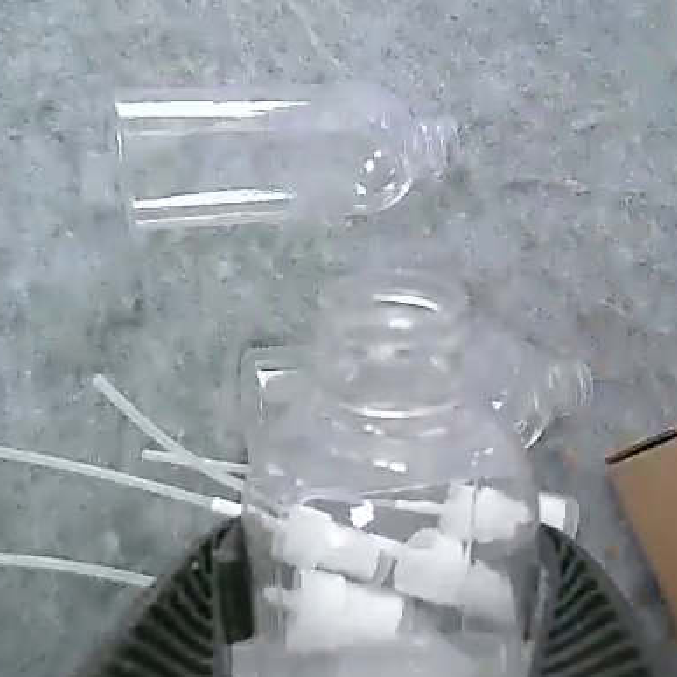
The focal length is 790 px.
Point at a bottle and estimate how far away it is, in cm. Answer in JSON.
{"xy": [224, 156], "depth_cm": 28.7}
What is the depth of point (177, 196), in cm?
27.9
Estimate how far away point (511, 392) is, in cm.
28.5
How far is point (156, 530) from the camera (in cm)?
24.9
